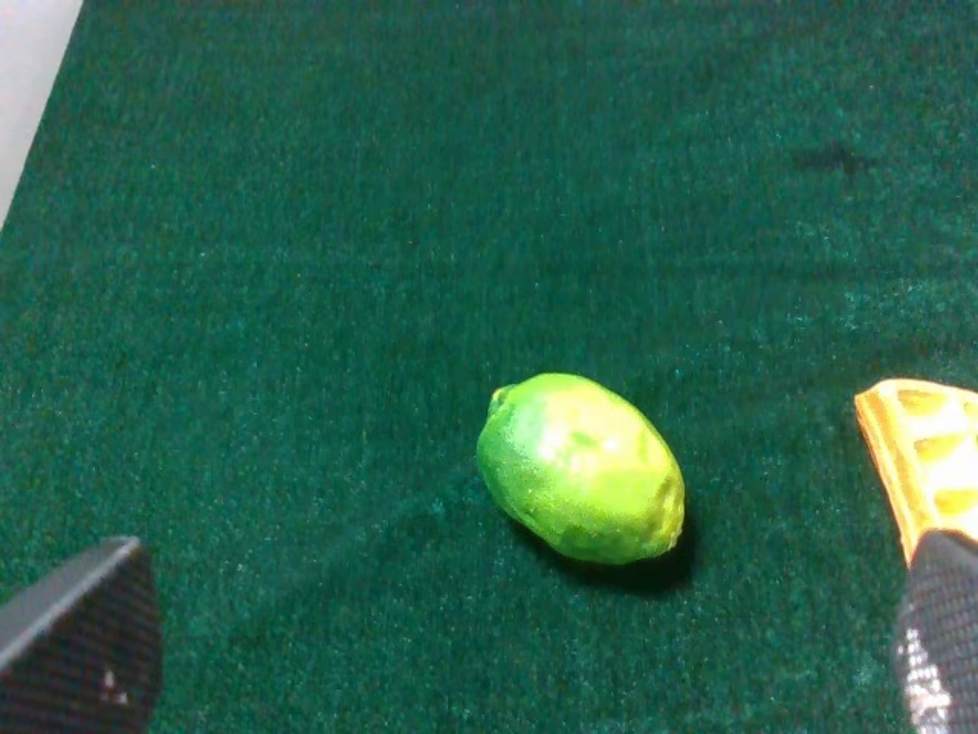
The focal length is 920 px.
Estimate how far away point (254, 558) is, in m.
0.38
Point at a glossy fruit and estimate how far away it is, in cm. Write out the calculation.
Pixel: (578, 467)
Edge pixels: (492, 401), (675, 539)
Size in pixels = √((675 − 492)² + (539 − 401)²) = 229 px
True size ≈ 8.8 cm
Distance from the camera = focal length × true size / size in pixels = 920 × 8.8 / 229 = 35.4 cm
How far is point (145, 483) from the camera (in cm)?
39.3
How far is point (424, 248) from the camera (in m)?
0.46
